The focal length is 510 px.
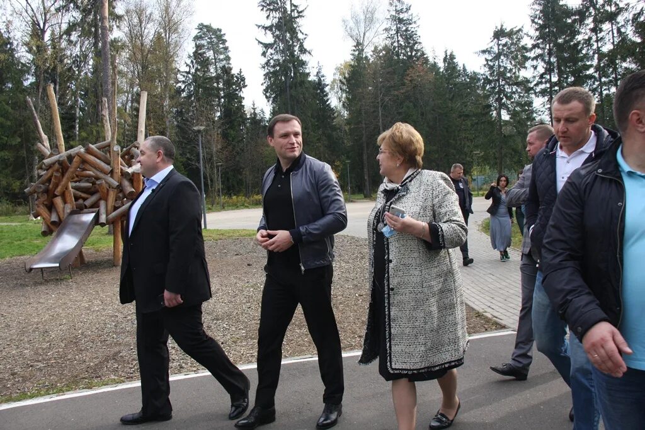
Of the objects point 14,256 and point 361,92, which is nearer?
point 14,256

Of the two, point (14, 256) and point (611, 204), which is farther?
point (14, 256)

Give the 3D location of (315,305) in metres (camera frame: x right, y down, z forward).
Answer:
(-0.05, 0.61, 3.44)

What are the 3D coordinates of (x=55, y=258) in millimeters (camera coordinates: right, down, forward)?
(-5182, 842, 9906)

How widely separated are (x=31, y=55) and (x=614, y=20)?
1483 inches

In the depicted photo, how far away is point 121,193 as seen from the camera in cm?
1143

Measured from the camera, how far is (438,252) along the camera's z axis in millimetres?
2943

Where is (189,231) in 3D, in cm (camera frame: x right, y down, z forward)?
(-89, 11, 342)

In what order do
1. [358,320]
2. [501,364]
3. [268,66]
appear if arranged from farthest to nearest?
1. [268,66]
2. [358,320]
3. [501,364]

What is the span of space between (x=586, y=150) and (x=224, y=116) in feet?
187

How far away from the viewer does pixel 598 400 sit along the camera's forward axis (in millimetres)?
2014

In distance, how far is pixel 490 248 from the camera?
12.4 metres

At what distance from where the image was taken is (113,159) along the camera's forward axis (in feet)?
36.2

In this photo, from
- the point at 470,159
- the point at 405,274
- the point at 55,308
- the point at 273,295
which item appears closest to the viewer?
the point at 405,274

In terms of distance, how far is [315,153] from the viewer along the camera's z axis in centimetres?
5119

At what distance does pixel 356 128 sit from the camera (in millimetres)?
53781

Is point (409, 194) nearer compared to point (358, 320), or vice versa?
point (409, 194)

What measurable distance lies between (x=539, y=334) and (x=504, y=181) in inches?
313

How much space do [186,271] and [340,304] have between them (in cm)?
381

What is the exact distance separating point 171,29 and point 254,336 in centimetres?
3923

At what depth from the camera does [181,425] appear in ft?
11.8

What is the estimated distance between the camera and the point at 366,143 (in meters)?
52.8

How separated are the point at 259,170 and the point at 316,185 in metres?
46.8
